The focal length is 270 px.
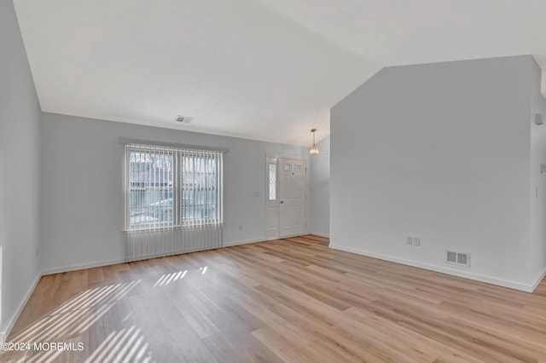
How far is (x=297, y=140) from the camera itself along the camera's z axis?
7.00 meters

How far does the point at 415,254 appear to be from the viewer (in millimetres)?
4500

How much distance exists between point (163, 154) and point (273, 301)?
11.4 feet

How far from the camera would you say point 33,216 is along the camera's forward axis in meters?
3.58

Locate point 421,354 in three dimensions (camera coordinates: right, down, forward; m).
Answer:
(1.15, 1.34, 2.12)

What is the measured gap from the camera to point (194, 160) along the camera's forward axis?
18.2 feet

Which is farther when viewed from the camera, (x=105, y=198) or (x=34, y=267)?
(x=105, y=198)

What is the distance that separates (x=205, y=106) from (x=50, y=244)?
10.6 ft

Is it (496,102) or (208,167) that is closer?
(496,102)

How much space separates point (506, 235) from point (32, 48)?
6.30 metres

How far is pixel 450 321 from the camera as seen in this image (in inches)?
104

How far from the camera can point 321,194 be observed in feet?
24.0

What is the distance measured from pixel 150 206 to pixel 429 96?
16.9ft

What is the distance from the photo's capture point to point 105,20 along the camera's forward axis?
2887mm

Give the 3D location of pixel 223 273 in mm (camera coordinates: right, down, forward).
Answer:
(-736, 1389, 4094)

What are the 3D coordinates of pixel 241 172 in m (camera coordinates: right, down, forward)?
(-0.73, -0.20, 6.24)

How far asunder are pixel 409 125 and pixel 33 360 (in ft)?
17.6

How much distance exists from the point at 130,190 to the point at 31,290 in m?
1.91

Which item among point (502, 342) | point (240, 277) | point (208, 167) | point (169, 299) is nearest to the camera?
point (502, 342)

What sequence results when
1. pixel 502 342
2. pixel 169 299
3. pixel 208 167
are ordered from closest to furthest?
pixel 502 342
pixel 169 299
pixel 208 167

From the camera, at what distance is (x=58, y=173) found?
13.8 feet

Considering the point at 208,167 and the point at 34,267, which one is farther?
the point at 208,167

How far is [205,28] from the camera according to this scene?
10.5ft
